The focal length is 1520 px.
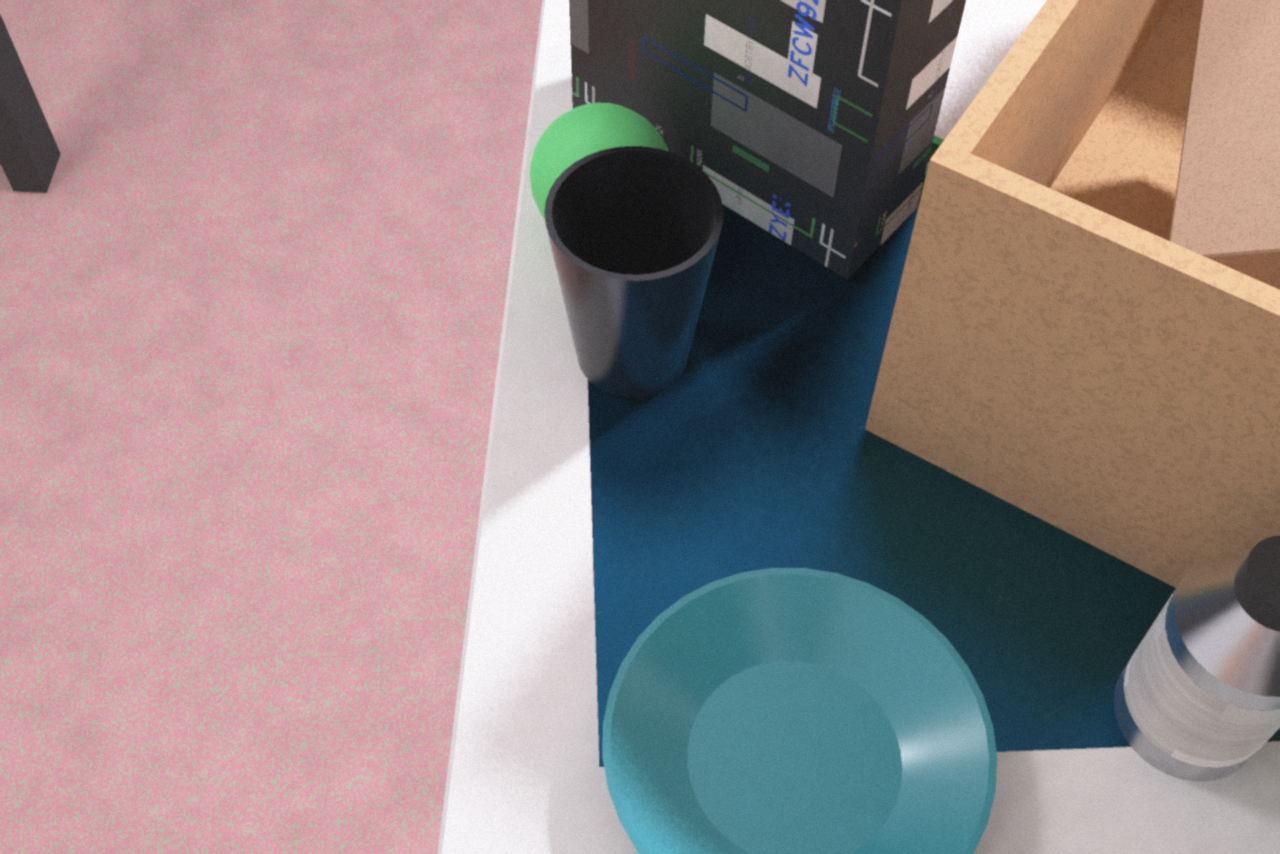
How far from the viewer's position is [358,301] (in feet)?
6.269

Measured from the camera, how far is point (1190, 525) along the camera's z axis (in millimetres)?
599

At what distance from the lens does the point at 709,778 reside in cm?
58.0

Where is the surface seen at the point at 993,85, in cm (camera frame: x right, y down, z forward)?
(12.9, -12.4, 55.5)

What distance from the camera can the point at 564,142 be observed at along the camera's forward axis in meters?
0.685

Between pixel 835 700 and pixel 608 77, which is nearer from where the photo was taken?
pixel 835 700

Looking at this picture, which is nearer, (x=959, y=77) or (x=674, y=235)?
(x=674, y=235)

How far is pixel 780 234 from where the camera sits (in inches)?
28.85

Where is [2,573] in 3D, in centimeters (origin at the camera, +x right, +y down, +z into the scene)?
(-70.8, 16.3, 169.2)

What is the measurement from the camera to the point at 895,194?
709 mm

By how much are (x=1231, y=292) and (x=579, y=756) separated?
0.291m

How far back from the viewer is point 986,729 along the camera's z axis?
57.4 centimetres

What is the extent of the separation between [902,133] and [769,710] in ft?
0.848

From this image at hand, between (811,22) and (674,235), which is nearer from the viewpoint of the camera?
(811,22)

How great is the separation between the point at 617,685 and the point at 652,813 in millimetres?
50

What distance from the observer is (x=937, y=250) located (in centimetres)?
56.5

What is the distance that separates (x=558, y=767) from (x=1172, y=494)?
0.260 m
